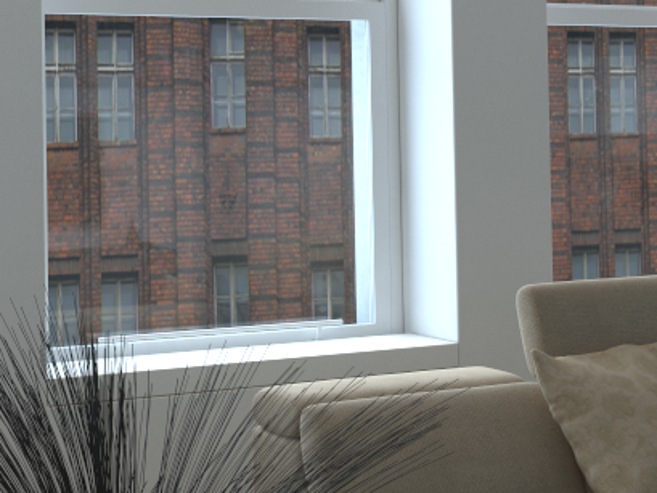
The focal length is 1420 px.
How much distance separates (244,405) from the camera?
4493 mm

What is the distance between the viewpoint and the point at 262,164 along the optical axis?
485cm

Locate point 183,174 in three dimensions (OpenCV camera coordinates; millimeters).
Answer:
(-478, -238, 4704)

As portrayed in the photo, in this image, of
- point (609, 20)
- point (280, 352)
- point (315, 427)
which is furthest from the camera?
point (609, 20)

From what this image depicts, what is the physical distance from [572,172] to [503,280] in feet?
2.48

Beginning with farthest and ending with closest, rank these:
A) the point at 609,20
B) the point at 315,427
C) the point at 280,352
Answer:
the point at 609,20 > the point at 280,352 > the point at 315,427

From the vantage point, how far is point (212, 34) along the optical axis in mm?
4729

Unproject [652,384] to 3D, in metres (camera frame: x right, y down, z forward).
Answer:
(0.86, 0.36, 4.01)

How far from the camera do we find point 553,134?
17.9 ft

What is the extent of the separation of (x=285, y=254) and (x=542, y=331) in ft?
3.66

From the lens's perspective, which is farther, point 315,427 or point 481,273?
point 481,273

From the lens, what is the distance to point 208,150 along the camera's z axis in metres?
4.75

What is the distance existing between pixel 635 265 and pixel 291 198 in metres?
1.53

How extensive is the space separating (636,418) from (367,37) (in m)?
1.76

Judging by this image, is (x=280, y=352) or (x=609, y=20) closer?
(x=280, y=352)

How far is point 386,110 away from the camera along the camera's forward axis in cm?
508

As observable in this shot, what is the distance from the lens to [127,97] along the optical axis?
4.58 metres

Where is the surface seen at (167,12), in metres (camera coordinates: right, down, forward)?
(-0.53, -0.77, 4.63)

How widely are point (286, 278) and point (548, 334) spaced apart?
3.69ft

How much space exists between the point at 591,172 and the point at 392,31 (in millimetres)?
1028

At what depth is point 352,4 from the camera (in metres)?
4.98

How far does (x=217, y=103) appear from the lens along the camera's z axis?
475 centimetres
